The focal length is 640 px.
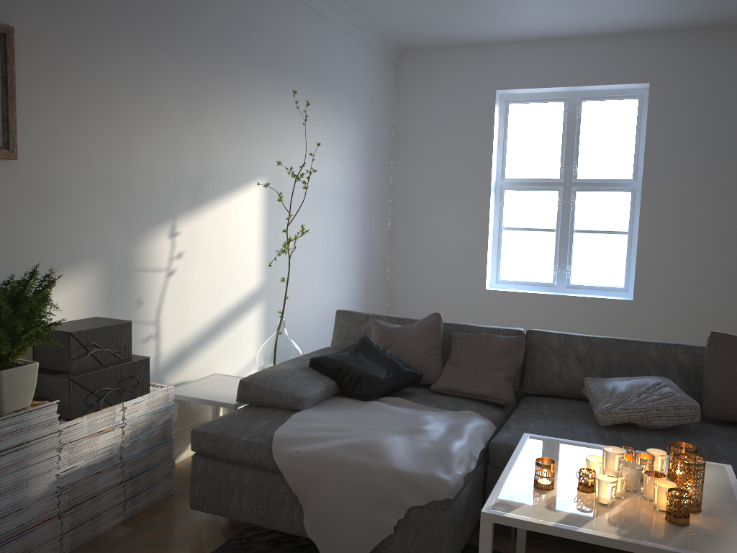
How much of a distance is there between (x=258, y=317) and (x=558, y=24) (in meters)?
3.18

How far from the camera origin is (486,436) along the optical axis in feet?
8.61

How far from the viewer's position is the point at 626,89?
206 inches

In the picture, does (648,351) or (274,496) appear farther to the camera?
(648,351)

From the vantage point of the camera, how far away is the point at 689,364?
296cm

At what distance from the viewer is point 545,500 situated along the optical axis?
1793 mm

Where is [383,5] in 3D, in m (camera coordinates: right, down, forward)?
(0.11, -2.00, 4.54)

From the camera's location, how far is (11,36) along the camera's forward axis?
2275 mm

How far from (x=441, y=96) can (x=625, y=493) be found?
4403mm

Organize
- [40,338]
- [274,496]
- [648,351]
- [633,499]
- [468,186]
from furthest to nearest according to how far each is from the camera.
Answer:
[468,186] → [648,351] → [274,496] → [40,338] → [633,499]

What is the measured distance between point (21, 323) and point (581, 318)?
4.38 metres

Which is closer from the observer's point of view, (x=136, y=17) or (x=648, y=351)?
(x=136, y=17)

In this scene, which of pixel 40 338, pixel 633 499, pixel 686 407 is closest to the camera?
pixel 633 499

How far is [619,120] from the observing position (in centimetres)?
532

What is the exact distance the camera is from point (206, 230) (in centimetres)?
342

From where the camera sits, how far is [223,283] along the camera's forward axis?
3590mm

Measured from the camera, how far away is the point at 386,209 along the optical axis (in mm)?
5823

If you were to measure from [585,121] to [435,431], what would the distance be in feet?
12.6

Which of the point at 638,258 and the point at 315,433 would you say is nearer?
the point at 315,433

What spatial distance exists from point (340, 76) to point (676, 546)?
158 inches

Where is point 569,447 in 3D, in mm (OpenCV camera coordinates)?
(703, 562, 2229)

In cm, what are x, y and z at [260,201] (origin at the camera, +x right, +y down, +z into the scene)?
(-66, -52, 389)

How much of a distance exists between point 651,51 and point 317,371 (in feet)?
12.6
